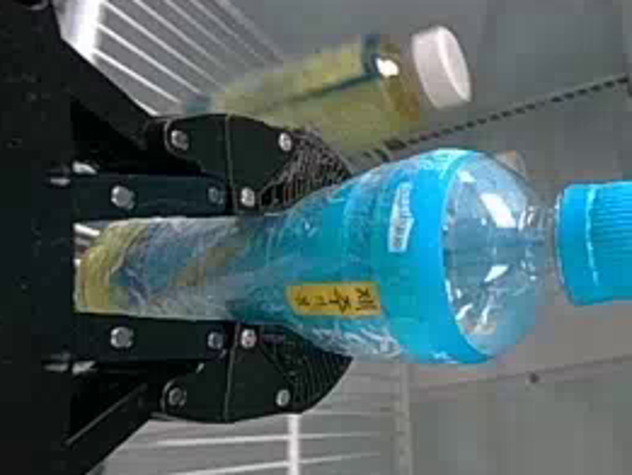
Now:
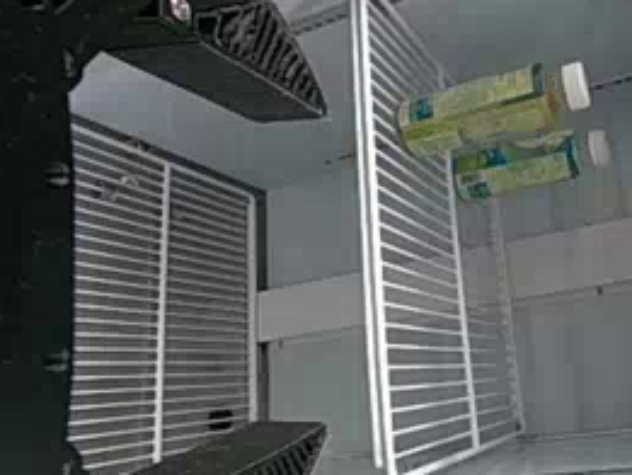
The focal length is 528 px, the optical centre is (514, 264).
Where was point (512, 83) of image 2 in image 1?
[332, 65]
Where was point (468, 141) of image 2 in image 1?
hidden
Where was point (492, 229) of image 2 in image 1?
hidden
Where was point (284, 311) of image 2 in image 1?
hidden
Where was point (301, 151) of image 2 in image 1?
hidden
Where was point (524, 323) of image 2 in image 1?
[429, 424]
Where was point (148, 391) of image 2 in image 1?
out of view
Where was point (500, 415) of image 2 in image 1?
out of view
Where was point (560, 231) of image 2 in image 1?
hidden
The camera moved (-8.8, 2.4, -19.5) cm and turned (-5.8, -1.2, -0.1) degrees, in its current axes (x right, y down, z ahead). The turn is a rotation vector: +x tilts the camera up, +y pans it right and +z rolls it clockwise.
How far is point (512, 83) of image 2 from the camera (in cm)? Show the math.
Same point in image 1: (332, 65)
Lens distortion: small
With the camera's turn undone = (332, 65) rotated by (5.8, 1.2, 0.1) degrees = (337, 3)
Parallax in x = 337 - 512 = -175 px
Pixels from centre = 337 - 514 = -177 px
Depth = (focal length × move right - pixels from centre × move ahead) / parallax = (528 × (-8.8) - (-177) × (-19.5)) / (-175) = (-4646.4 - 3451.5) / (-175) = -8097.9 / (-175) = 46.3 cm
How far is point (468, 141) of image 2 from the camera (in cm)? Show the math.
Same point in image 1: hidden, so can't triangulate
Estimated depth ≈ 49.6 cm
